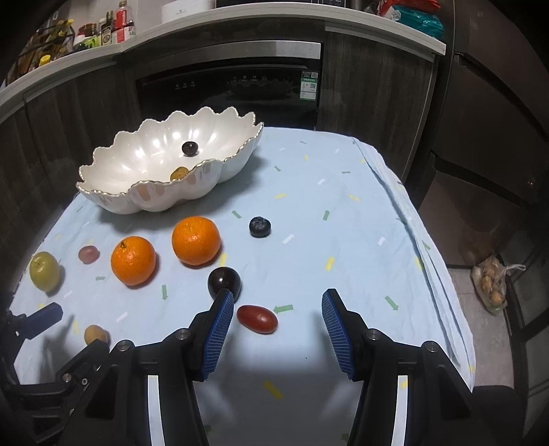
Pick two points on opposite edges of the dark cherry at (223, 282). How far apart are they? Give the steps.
Actual span ≈ 2.5 cm
Endpoints: (207, 281), (240, 285)
Apparent span = √((240 - 207)² + (285 - 281)²) = 33 px
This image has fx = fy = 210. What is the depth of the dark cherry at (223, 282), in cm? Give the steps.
Depth = focal length · actual span / apparent span = 210 · 2.5 / 33 = 15.9 cm
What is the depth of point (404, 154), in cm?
53.9
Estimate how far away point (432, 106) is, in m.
0.393
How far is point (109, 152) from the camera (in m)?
0.256
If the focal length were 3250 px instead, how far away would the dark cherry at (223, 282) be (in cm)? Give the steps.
Depth = focal length · actual span / apparent span = 3250 · 2.5 / 33 = 246.2 cm
